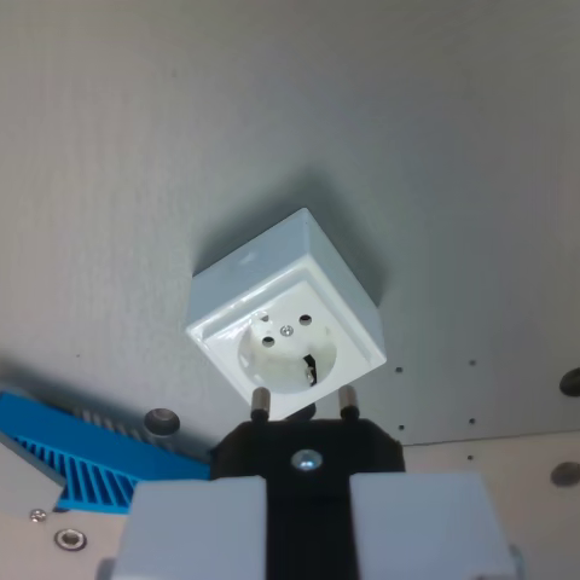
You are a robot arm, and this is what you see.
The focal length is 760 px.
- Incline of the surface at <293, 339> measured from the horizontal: 4°
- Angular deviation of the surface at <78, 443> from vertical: 4°
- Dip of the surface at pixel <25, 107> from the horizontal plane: 0°
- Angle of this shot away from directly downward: 31°
